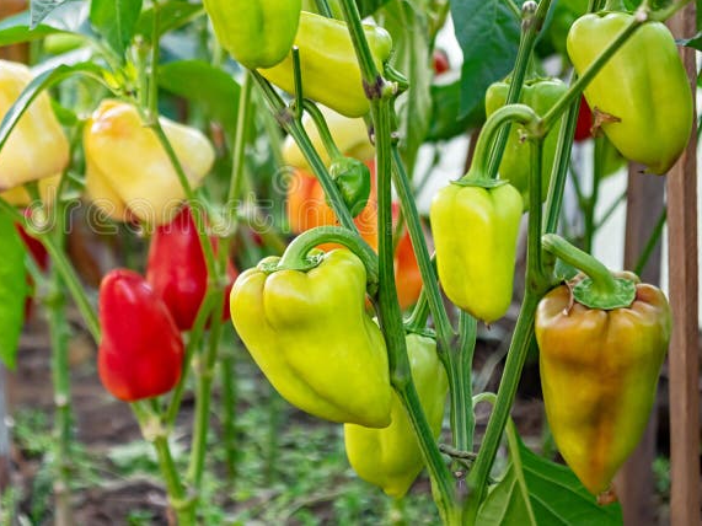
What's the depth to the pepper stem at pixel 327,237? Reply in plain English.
Around 746mm.
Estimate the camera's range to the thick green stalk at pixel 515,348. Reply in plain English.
It's 768mm away.
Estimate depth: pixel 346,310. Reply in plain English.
It's 739mm away.
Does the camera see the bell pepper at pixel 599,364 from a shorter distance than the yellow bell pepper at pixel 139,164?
Yes.
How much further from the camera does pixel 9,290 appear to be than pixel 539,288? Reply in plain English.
Depth difference is 392mm.
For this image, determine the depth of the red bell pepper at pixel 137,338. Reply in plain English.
About 1085mm from the camera.
